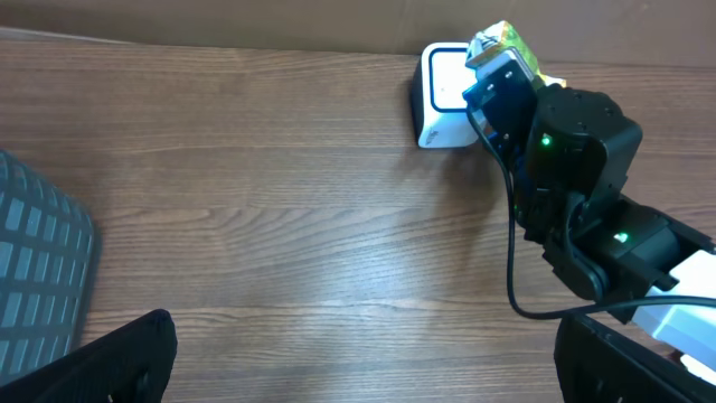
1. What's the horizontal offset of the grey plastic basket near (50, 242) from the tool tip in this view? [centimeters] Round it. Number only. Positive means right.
-29
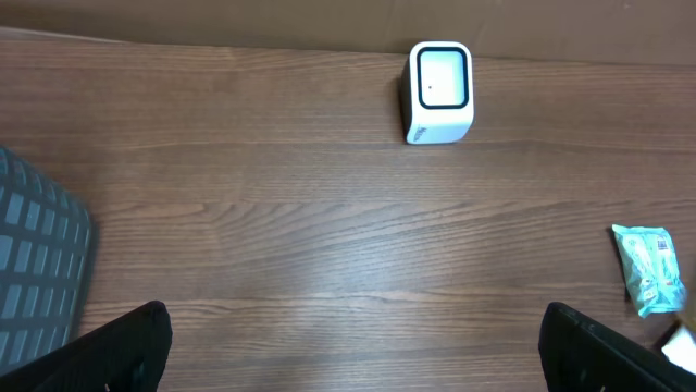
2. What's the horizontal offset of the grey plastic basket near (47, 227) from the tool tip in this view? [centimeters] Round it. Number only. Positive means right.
-28
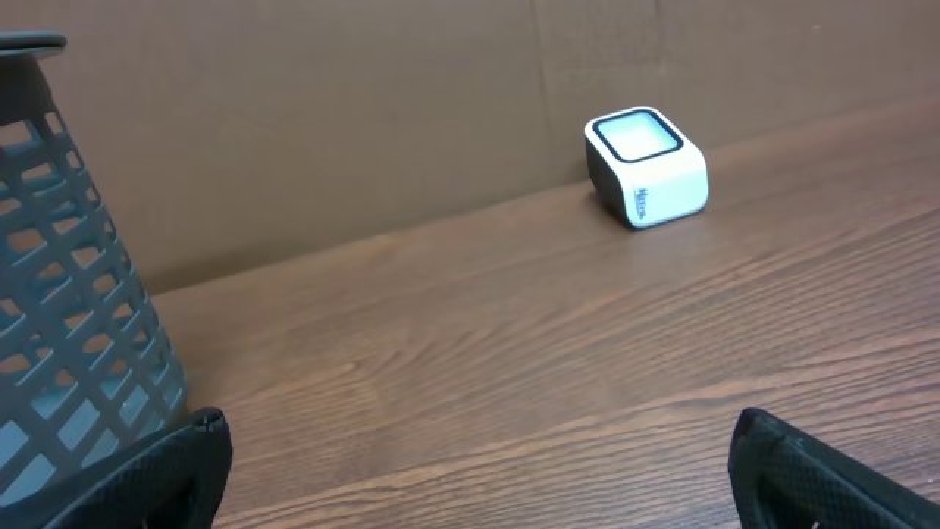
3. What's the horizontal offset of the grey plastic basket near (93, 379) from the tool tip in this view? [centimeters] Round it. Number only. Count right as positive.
-21
